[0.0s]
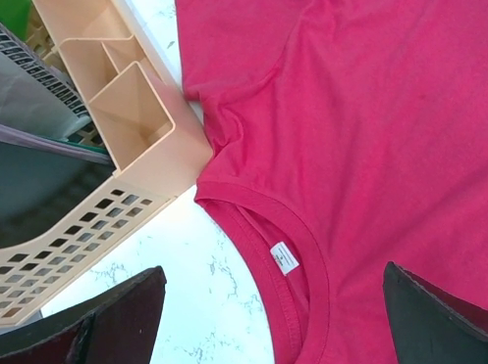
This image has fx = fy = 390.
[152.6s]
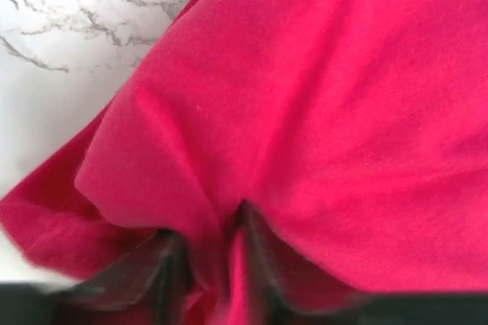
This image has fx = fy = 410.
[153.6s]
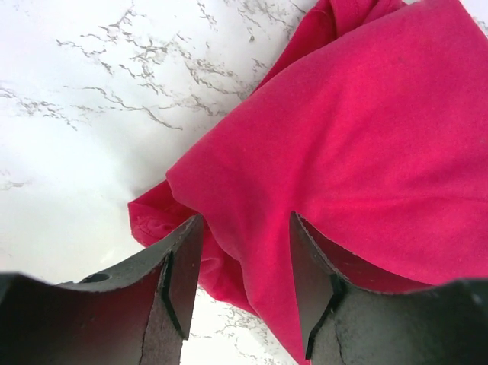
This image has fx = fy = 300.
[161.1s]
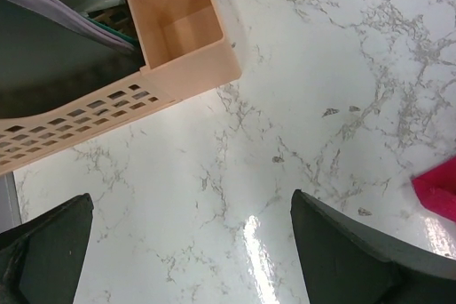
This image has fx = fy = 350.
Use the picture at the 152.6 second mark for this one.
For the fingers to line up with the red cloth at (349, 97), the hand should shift 44 millimeters right.
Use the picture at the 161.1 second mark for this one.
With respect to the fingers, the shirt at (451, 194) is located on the right.
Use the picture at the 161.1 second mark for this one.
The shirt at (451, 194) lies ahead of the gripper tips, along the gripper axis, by 68 millimeters.
